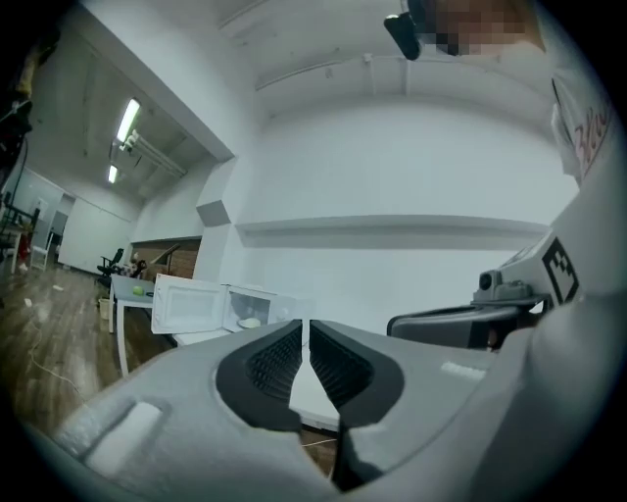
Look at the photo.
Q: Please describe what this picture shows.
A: The picture is a fisheye view past a gripper with dark, ridged fingers into a white-walled room, with a person partly visible at the upper right and a table and a white box-like appliance in the background.
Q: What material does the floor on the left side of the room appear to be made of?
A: Wood or wood-look planks
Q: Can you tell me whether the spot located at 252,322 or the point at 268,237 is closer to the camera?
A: the spot located at 252,322
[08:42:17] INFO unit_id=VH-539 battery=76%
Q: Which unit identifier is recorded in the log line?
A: VH-539
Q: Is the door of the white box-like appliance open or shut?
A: The door of the white appliance is open.
